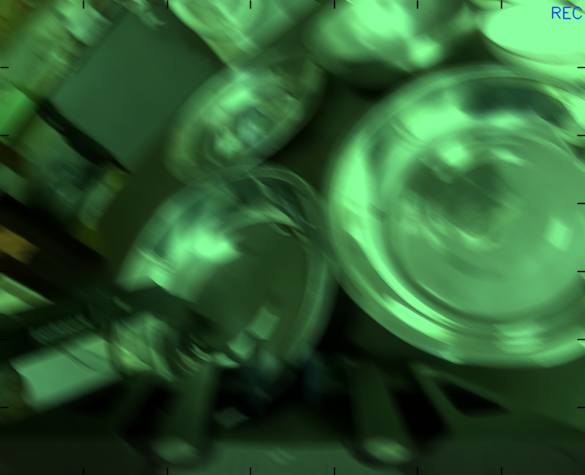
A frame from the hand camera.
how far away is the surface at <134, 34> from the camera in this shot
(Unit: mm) ~807mm
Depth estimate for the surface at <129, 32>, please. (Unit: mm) ~797mm
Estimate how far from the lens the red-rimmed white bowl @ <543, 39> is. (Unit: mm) ~145mm
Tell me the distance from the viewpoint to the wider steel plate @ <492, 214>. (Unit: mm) ~141mm
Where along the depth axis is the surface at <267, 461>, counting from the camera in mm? ~51mm
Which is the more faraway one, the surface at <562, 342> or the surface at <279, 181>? the surface at <279, 181>
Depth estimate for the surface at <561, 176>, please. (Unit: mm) ~127mm
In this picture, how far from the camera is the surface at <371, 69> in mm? ~190mm
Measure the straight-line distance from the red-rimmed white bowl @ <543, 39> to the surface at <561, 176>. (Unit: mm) ~90mm
